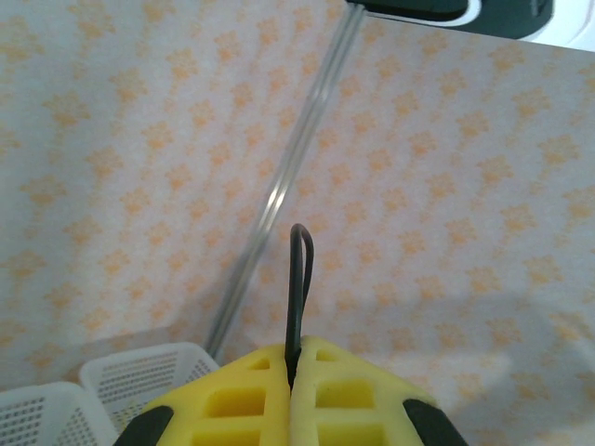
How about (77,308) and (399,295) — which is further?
(399,295)

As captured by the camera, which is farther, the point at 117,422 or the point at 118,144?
the point at 117,422

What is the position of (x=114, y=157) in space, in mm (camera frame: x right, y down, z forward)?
(-283, -106, 578)

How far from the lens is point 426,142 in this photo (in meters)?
0.723

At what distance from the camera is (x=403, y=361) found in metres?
0.726

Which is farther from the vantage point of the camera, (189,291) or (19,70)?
(189,291)

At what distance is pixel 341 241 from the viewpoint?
0.816 m

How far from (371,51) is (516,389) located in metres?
0.711

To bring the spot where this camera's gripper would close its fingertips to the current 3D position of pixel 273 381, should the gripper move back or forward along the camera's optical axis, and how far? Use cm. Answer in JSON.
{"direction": "back", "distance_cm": 2.3}

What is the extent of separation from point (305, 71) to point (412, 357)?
25.25 inches

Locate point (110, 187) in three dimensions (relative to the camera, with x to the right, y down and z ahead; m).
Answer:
(-0.299, -0.060, 0.596)

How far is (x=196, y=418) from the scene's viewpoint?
0.061 meters

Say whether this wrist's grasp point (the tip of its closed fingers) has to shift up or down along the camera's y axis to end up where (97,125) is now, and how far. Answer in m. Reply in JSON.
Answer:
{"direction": "up", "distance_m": 0.180}

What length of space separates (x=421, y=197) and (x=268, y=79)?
1.274ft

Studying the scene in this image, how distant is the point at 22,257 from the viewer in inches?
21.37

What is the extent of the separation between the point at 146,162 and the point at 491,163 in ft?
2.001

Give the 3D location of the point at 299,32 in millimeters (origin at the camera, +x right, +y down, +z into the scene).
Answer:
(14, -391, 741)

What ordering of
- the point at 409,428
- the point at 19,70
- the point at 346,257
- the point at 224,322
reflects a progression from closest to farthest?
the point at 409,428 < the point at 19,70 < the point at 346,257 < the point at 224,322

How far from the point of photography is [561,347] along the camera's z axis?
1.923 ft

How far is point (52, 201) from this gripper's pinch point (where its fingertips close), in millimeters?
574

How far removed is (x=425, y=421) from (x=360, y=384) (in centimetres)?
1.6

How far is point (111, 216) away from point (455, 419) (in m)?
0.715

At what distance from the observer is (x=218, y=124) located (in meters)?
0.698

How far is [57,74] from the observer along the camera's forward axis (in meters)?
0.471

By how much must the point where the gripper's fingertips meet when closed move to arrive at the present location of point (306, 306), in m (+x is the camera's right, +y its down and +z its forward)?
(0.030, 0.158, 0.763)

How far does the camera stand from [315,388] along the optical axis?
0.068 meters

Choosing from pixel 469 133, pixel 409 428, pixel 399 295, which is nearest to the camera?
pixel 409 428
